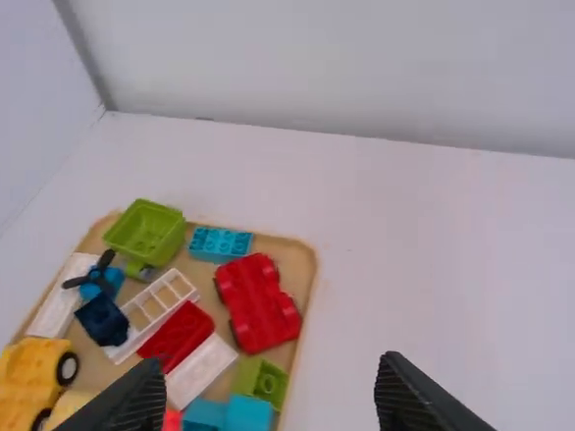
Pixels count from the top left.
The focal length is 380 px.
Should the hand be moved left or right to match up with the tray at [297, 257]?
It's right for the tray at [297, 257].
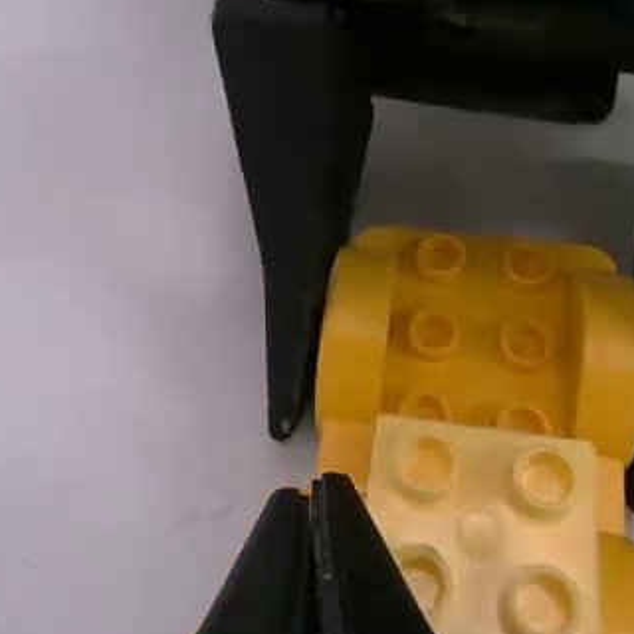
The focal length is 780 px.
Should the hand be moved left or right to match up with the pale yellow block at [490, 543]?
It's right for the pale yellow block at [490, 543].
